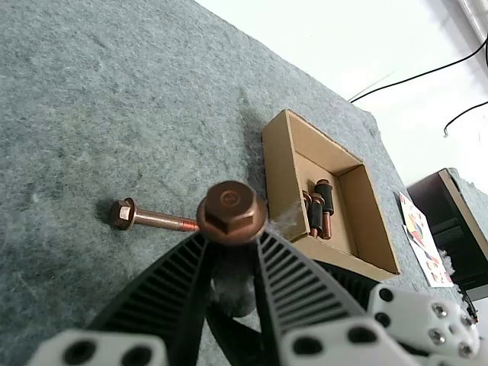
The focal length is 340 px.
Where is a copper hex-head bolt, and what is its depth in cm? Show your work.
Pixel: (231, 213)
Edge pixels: (222, 243), (242, 183)
Size in the image = sqrt((242 - 222)**2 + (243 - 183)**2) = 63 px
True size ~ 1.8 cm
Depth = focal length * true size / size in the image = 340 * 1.8 / 63 = 9.7 cm
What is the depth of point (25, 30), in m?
0.233
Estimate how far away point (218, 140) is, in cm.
32.0
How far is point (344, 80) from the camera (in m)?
0.640
